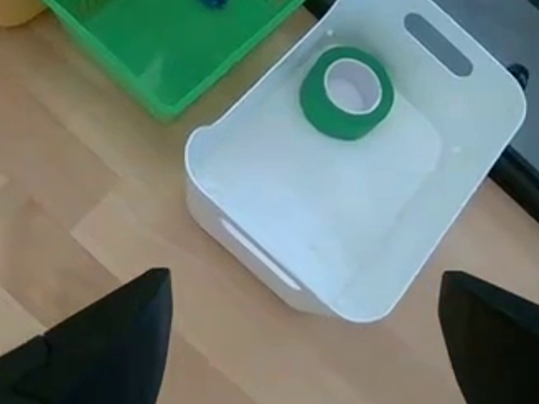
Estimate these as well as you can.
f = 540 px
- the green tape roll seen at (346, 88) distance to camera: 37 cm.
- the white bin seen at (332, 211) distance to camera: 37 cm.
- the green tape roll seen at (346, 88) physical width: 6 cm.
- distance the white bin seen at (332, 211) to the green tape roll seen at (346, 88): 9 cm.
